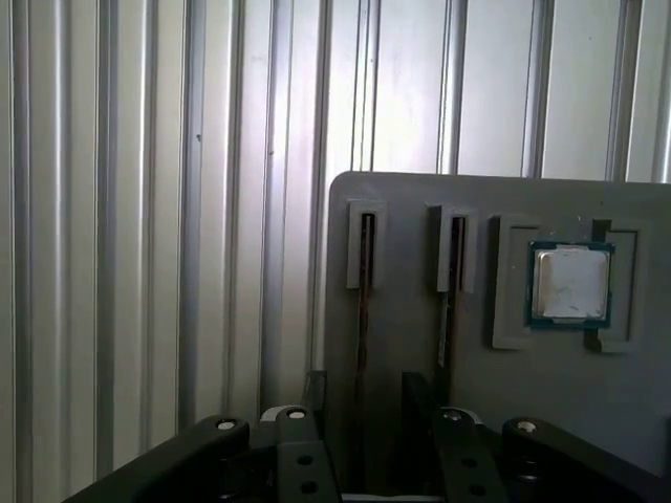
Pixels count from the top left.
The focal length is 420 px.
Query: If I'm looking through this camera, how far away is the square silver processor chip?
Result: 173 mm
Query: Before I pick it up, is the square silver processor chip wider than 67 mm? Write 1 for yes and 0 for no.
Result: 0
